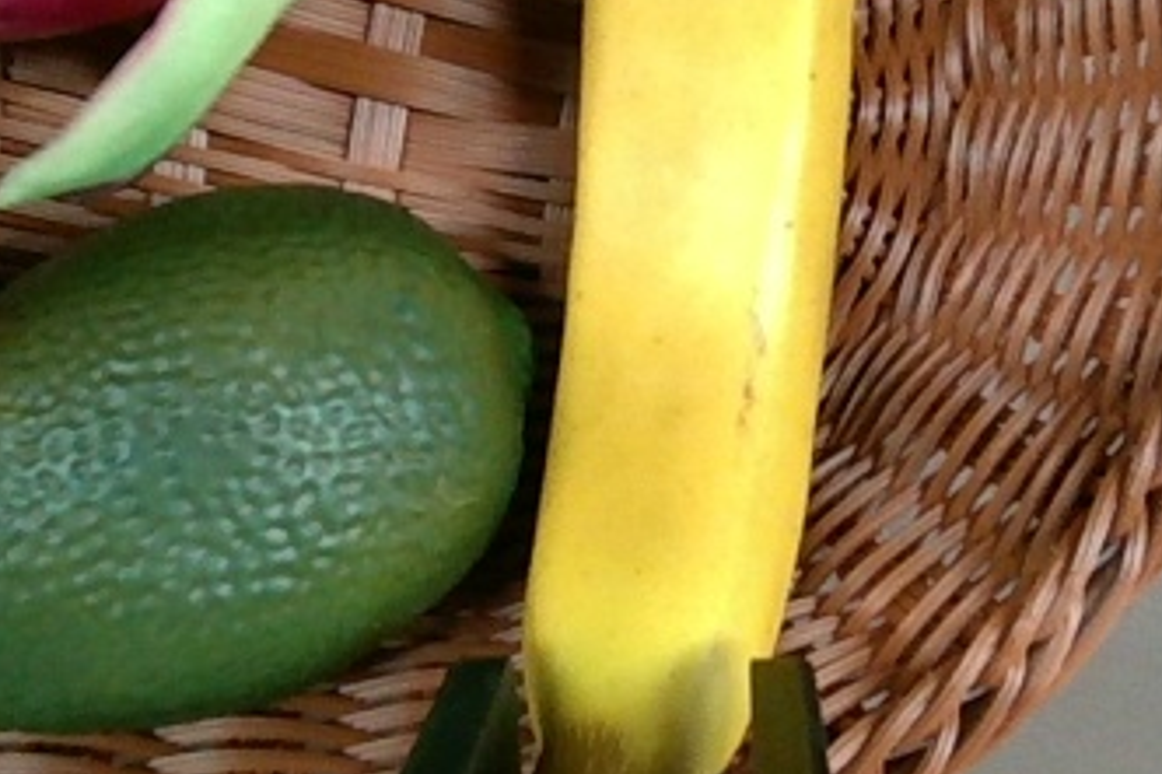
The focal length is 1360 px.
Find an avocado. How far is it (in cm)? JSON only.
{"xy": [169, 450], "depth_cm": 15.2}
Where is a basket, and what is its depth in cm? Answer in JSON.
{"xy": [1062, 96], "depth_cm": 20.9}
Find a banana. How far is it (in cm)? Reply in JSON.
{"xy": [694, 162], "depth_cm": 17.9}
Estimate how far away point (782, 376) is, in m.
0.17
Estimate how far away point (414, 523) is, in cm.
16.5
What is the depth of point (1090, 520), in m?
0.18
